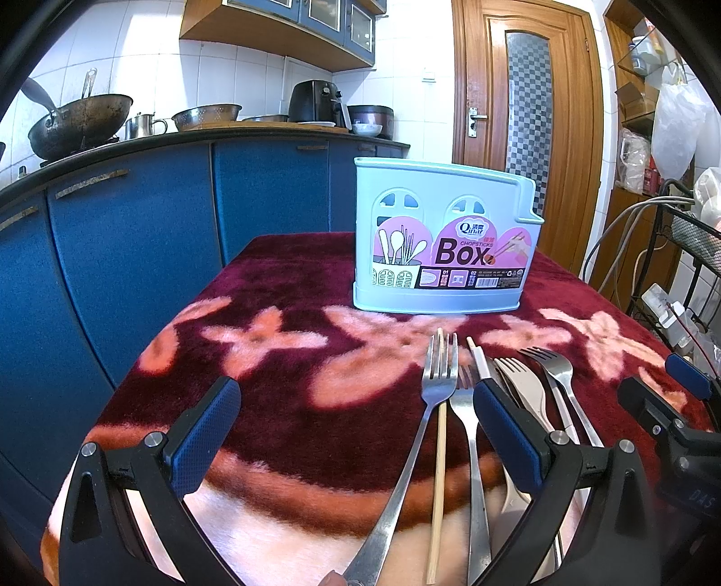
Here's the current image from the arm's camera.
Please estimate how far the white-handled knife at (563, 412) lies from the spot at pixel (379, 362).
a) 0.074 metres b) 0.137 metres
b
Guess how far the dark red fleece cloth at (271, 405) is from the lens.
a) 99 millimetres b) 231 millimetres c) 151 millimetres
c
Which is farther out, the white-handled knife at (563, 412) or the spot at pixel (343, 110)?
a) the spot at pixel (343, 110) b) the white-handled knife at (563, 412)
a
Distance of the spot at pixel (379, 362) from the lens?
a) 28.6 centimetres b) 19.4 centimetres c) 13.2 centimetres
b
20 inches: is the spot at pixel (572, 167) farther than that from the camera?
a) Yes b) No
a
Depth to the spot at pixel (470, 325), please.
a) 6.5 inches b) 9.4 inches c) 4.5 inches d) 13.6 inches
b
